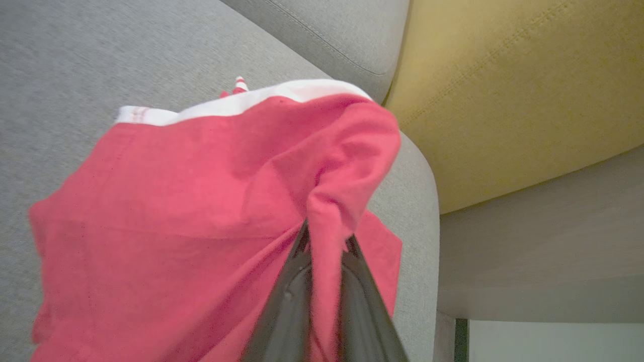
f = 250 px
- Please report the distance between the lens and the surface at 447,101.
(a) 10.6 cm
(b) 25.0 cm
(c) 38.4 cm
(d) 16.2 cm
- (c)
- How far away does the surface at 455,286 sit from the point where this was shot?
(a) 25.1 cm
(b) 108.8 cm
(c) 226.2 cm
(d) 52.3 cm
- (d)
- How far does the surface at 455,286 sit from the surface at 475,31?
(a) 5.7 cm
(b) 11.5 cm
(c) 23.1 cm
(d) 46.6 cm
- (d)
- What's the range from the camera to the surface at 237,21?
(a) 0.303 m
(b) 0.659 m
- (a)
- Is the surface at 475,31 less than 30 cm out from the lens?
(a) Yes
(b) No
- (b)
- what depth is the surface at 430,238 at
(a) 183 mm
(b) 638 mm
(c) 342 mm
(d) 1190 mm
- (c)
